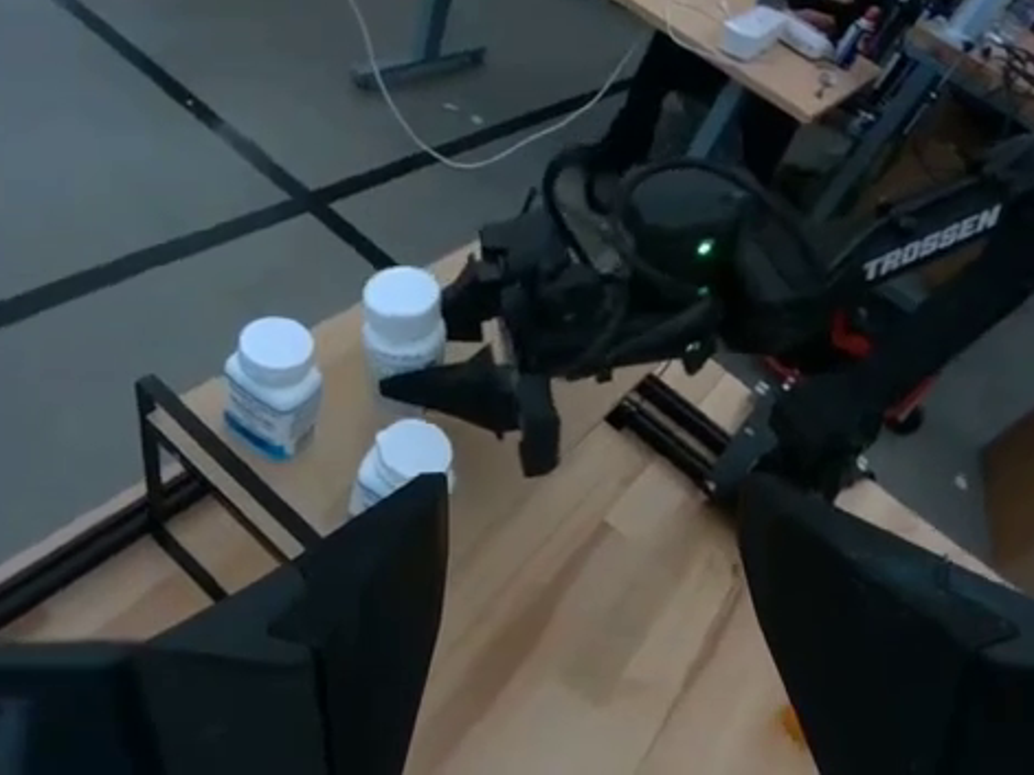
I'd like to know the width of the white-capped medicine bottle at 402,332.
50 millimeters
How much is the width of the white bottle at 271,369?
52 millimeters
